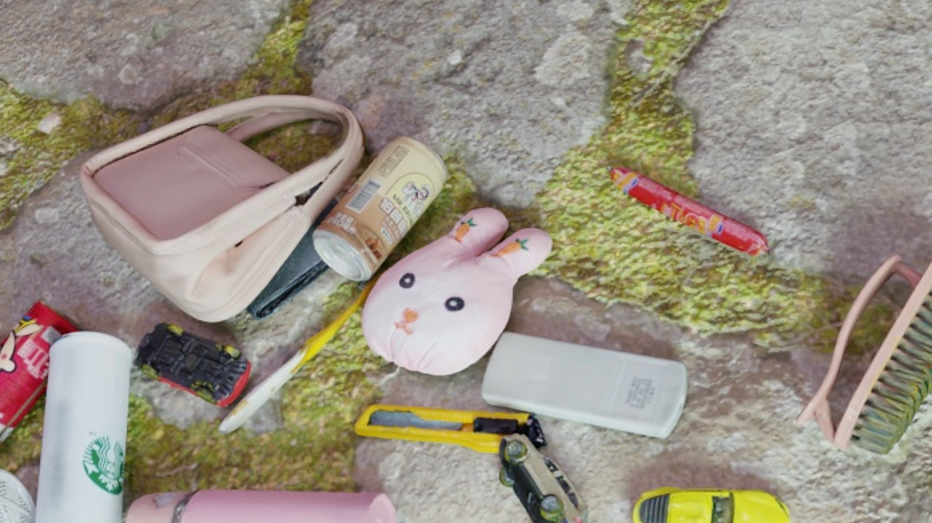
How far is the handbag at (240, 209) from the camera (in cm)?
103.9
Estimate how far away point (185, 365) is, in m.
0.993
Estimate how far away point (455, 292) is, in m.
0.927
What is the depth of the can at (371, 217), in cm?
99.5
